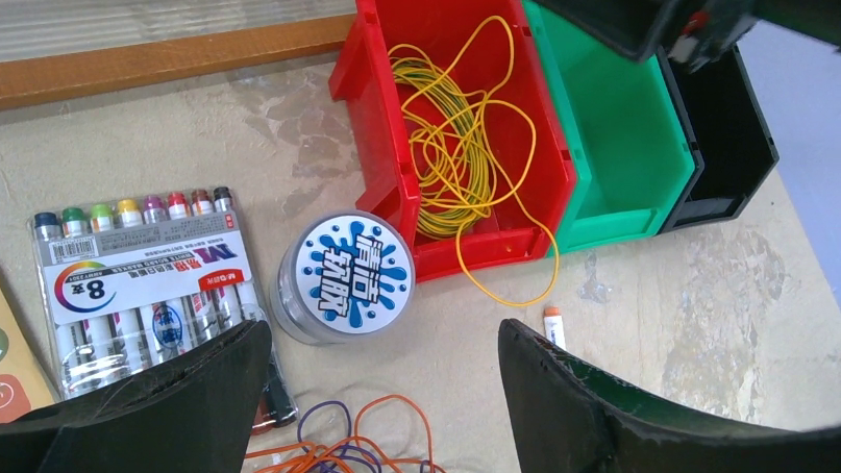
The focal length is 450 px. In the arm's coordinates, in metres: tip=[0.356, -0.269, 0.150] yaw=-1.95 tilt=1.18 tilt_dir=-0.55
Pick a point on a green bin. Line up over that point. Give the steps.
Green bin: pixel (624, 135)
Spot straight below the gripper: (306, 360)
Gap right in the image: about 0.238 m
Gap up in the image: about 0.185 m
Image right, in the arm's axes = (cos(yaw), sin(yaw)) = (cos(-1.95), sin(-1.95)) = (-0.370, -0.929)
Image up, in the arm's axes = (-sin(yaw), cos(yaw)) = (0.929, -0.370)
Move = gap right * image right + gap up * image up = 0.238 * (-0.370, -0.929) + 0.185 * (0.929, -0.370) = (0.084, -0.290) m
New position = tip + move = (0.356, -0.269) + (0.084, -0.290) = (0.440, -0.559) m
Distance to move = sqrt(0.084^2 + (-0.290)^2) = 0.302 m
Lined up already (within 0.02 m)? 0.302 >= 0.02, so no
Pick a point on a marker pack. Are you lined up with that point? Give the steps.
Marker pack: pixel (146, 273)
Spot straight below the gripper: (306, 360)
Gap right in the image: about -0.089 m
Gap up in the image: about 0.039 m
Image right, in the arm's axes = (cos(yaw), sin(yaw)) = (cos(-1.95), sin(-1.95)) = (-0.370, -0.929)
Image up, in the arm's axes = (-sin(yaw), cos(yaw)) = (0.929, -0.370)
Move = gap right * image right + gap up * image up = -0.089 * (-0.370, -0.929) + 0.039 * (0.929, -0.370) = (0.069, 0.068) m
New position = tip + move = (0.356, -0.269) + (0.069, 0.068) = (0.425, -0.201) m
Distance to move = sqrt(0.069^2 + 0.068^2) = 0.097 m
Lined up (within 0.02 m)? 0.097 >= 0.02, so no
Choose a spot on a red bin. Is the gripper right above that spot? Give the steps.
Red bin: pixel (434, 25)
Spot straight below the gripper: (306, 360)
Gap right in the image: about 0.058 m
Gap up in the image: about 0.217 m
Image right, in the arm's axes = (cos(yaw), sin(yaw)) = (cos(-1.95), sin(-1.95)) = (-0.370, -0.929)
Image up, in the arm's axes = (-sin(yaw), cos(yaw)) = (0.929, -0.370)
Move = gap right * image right + gap up * image up = 0.058 * (-0.370, -0.929) + 0.217 * (0.929, -0.370) = (0.180, -0.134) m
New position = tip + move = (0.356, -0.269) + (0.180, -0.134) = (0.536, -0.403) m
Distance to move = sqrt(0.180^2 + (-0.134)^2) = 0.224 m
Lined up (within 0.02 m)? 0.224 >= 0.02, so no
